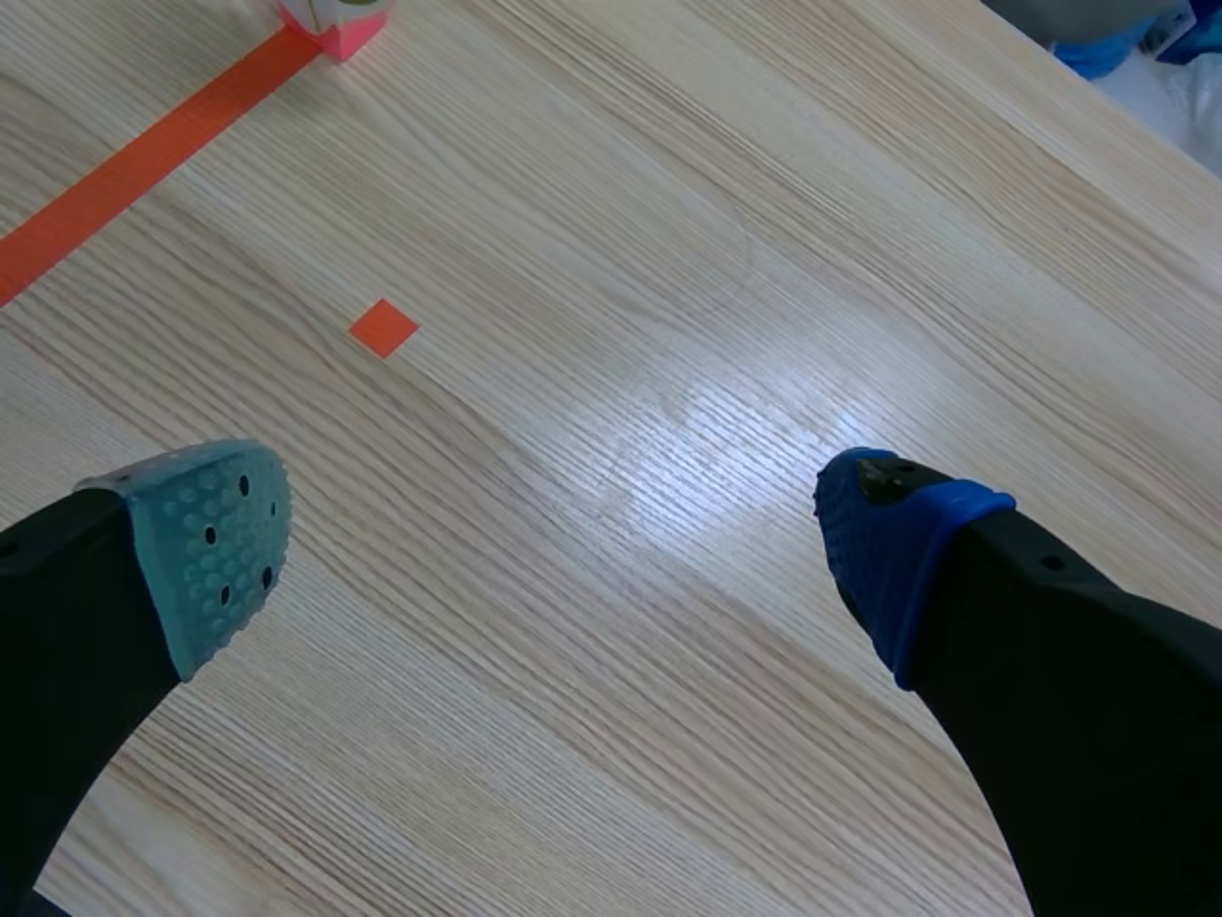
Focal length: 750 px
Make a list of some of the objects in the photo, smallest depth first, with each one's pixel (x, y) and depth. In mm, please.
- blue plastic object: [884, 560], 102 mm
- orange tape strip: [27, 253], 277 mm
- orange tape square: [382, 327], 303 mm
- white plastic bag: [1182, 106], 529 mm

